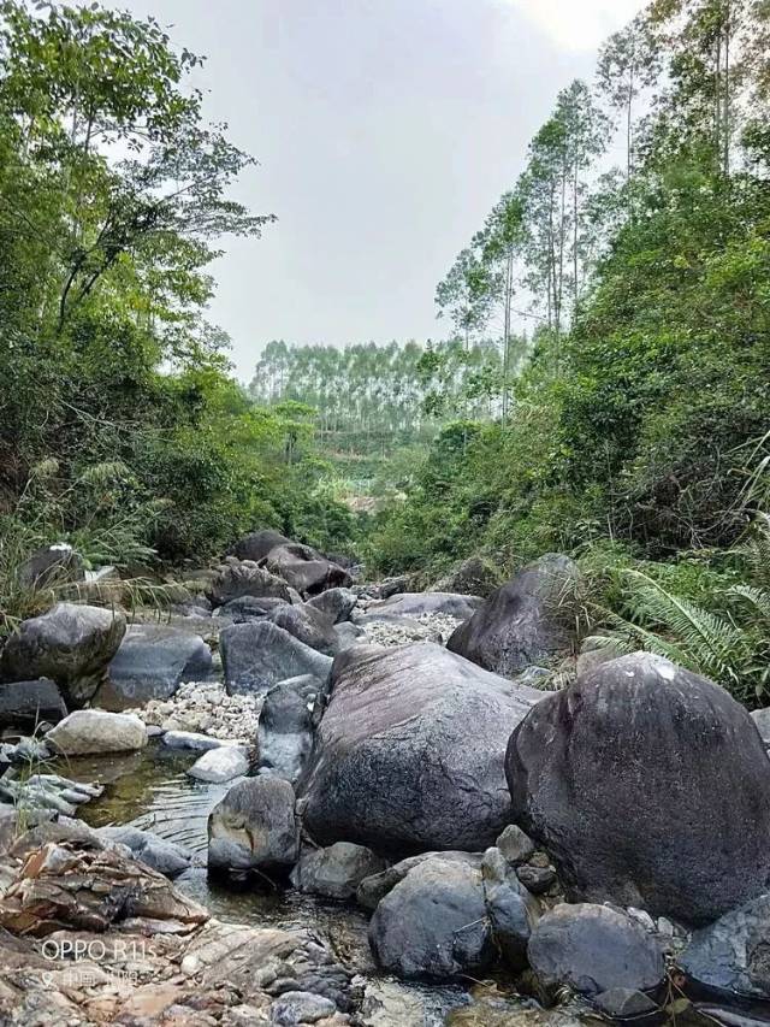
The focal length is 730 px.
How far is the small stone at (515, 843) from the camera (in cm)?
326.6
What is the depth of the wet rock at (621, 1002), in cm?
259.0
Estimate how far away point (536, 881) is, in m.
3.131
